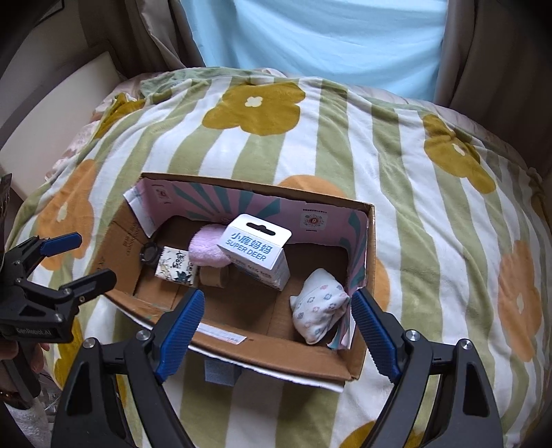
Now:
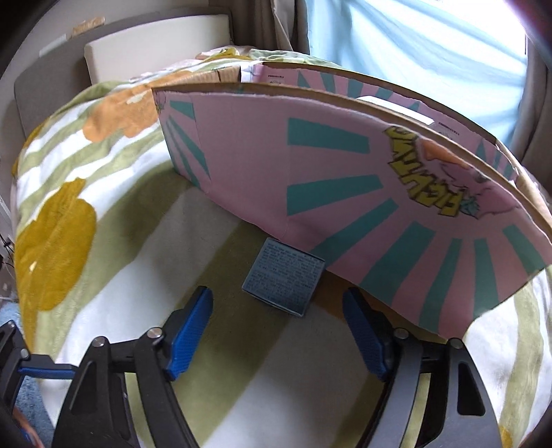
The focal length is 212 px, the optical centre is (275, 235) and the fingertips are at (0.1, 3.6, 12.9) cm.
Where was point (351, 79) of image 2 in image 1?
[215, 186]
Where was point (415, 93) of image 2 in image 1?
[273, 189]
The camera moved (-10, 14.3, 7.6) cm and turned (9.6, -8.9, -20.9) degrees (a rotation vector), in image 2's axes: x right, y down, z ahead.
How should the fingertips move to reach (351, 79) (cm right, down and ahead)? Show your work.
Match in image 1: (215, 186)
Lens distortion: too large to triangulate
Estimated depth ≈ 17.8 cm
Right of the camera ≈ 8.4 cm
Down from the camera ≈ -17.6 cm
From the fingertips = (right, down, depth) - fingertips = (8.4, -17.6, 17.8) - (0.1, 3.6, 12.9) = (8.3, -21.2, 4.9) cm
Between the fingers? no
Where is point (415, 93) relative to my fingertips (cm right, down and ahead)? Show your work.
Match in image 1: (273, 189)
Lens distortion: too large to triangulate
Estimated depth ≈ 14.4 cm
Right of the camera ≈ 14.4 cm
Down from the camera ≈ -14.6 cm
From the fingertips = (right, down, depth) - fingertips = (14.4, -14.6, 14.4) - (0.1, 3.6, 12.9) = (14.3, -18.2, 1.5) cm
Between the fingers? no
